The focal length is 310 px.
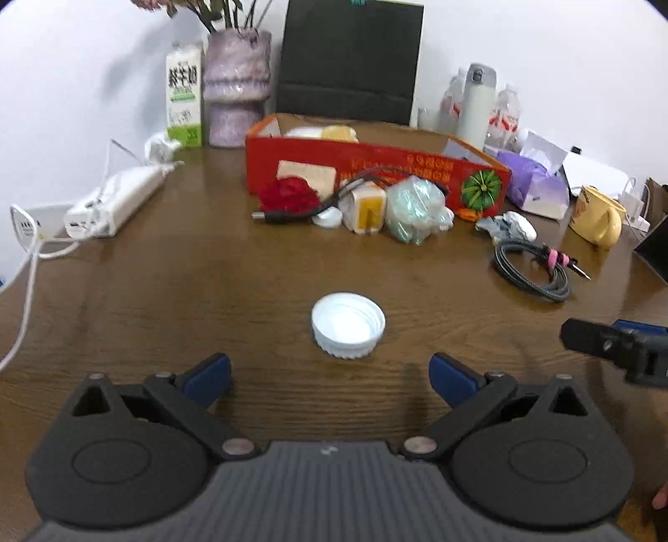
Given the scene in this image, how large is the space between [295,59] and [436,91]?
330 millimetres

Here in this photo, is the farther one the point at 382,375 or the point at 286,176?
the point at 286,176

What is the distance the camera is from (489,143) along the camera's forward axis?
61.4 cm

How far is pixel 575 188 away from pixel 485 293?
2.084 ft

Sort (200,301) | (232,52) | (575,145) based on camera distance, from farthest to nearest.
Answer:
1. (575,145)
2. (232,52)
3. (200,301)

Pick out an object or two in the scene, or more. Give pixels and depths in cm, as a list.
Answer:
- red flower (288,196): 28.5 cm
- charger (365,211): 28.0 cm
- vase (236,88): 46.7 cm
- white bottle cap (347,330): 16.8 cm
- power strip (113,204): 25.2 cm
- red cardboard box (375,154): 31.7 cm

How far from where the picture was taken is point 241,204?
1.077 feet

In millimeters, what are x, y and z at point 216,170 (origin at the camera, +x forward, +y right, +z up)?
(428, -172, 164)

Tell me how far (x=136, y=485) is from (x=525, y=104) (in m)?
0.898

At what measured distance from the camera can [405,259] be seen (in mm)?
264

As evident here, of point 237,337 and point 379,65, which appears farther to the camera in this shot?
point 379,65

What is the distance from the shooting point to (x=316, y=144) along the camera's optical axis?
0.307 m

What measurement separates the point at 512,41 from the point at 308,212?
0.714 meters

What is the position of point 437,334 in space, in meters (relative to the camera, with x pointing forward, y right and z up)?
(0.193, 0.069, -0.036)

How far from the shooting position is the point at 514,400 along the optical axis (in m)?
0.078

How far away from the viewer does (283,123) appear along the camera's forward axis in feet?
1.615

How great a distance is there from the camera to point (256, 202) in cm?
33.4

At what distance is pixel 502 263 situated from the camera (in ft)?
0.848
